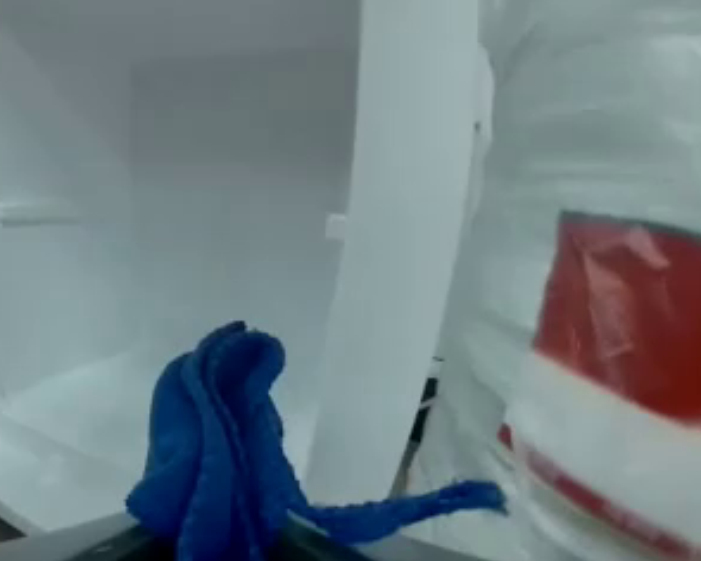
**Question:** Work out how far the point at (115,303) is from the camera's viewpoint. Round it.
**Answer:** 27 centimetres

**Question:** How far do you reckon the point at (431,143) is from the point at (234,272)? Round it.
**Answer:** 22 centimetres

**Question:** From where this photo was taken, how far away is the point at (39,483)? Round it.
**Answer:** 13 centimetres

